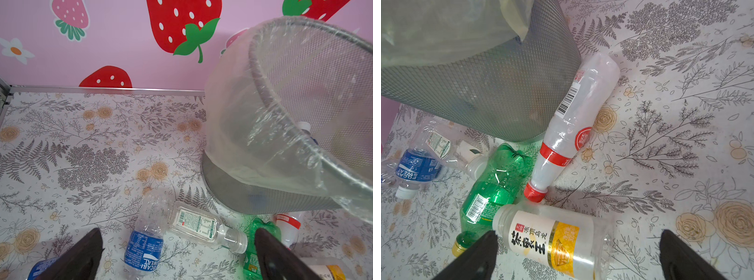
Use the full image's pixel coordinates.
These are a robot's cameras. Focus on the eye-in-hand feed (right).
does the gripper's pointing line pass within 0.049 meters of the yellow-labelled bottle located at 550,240 No.
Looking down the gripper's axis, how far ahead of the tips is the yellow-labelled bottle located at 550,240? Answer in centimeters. 5.1
